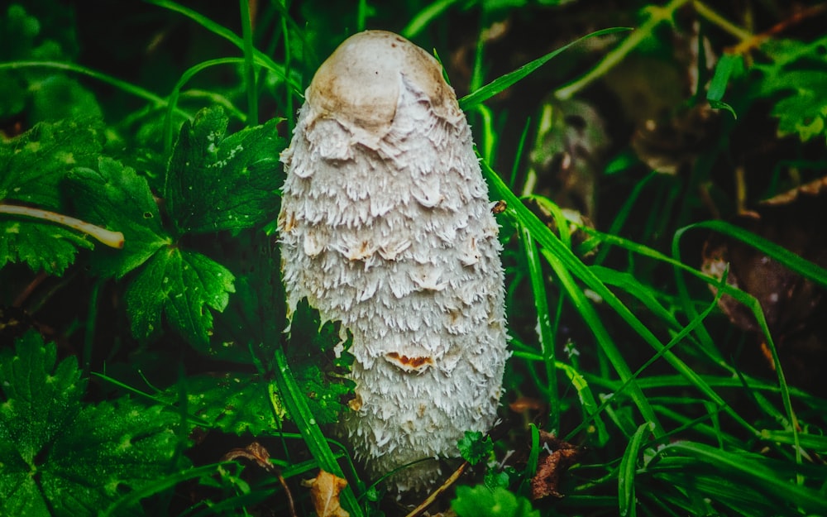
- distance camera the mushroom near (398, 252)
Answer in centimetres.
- 14.7 cm
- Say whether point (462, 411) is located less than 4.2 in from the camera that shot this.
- Nope
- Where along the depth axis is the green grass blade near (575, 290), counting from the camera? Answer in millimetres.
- 183 mm
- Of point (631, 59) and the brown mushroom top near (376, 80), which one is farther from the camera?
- Point (631, 59)
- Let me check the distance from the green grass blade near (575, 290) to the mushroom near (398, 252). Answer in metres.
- 0.062 m
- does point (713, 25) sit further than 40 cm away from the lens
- Nope
